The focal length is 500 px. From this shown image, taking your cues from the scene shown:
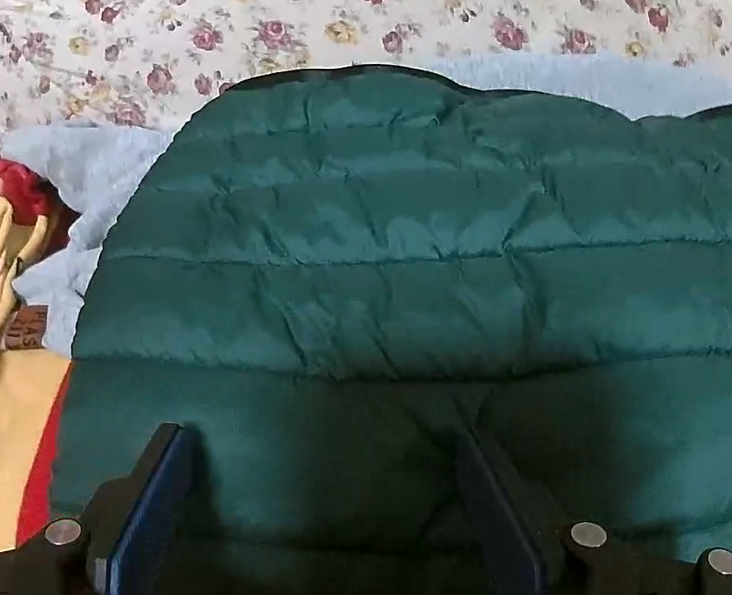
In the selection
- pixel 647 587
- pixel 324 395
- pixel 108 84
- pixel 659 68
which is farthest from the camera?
pixel 108 84

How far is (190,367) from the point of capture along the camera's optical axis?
131mm

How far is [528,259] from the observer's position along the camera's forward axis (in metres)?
0.138

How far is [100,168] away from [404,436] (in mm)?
343

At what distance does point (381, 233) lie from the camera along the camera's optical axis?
0.149 metres

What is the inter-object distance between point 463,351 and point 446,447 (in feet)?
0.084

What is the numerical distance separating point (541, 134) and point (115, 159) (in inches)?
12.37

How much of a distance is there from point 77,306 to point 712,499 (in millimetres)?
322

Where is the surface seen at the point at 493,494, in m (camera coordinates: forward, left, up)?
(0.089, -0.025, -0.038)

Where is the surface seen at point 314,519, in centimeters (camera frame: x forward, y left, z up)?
(10.8, 1.1, -5.1)

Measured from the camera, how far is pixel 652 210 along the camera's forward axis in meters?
0.141

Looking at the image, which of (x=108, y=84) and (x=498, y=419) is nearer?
(x=498, y=419)

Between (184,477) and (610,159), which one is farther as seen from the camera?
(610,159)

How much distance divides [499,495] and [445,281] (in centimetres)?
6.6

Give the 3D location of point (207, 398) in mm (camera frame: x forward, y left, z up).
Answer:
(125, 41, -27)

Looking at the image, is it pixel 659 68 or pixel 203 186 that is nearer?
pixel 203 186

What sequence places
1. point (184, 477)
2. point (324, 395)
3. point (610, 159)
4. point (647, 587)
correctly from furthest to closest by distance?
point (610, 159)
point (324, 395)
point (184, 477)
point (647, 587)

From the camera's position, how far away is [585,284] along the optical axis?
12.9 cm

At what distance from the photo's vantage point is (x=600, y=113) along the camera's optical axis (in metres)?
0.199

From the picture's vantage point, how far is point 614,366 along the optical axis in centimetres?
11.8

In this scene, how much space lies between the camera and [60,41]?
0.384m

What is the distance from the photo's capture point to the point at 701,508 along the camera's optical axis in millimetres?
93

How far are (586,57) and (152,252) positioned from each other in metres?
0.352
